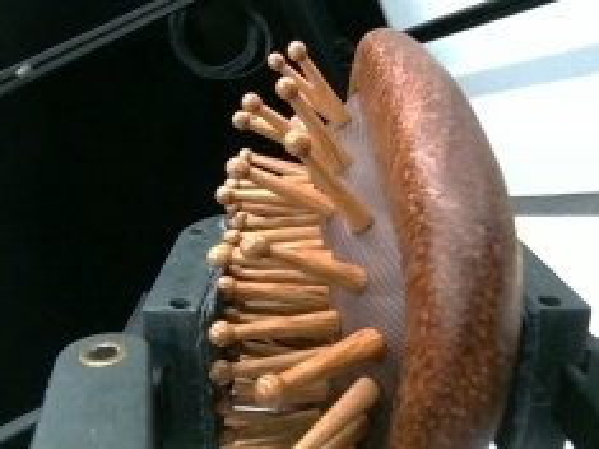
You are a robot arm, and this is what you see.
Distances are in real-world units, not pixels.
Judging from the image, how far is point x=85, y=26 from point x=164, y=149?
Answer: Close to 1 ft.
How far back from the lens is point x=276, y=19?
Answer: About 5 ft.
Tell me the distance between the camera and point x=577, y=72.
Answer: Close to 4 ft.
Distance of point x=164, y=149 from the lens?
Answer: Looks like 5 ft.
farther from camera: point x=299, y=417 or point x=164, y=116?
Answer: Point x=164, y=116 is deeper.
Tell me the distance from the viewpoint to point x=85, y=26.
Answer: Point x=85, y=26 sits about 4 ft away.
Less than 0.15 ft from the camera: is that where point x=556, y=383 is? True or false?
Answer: false
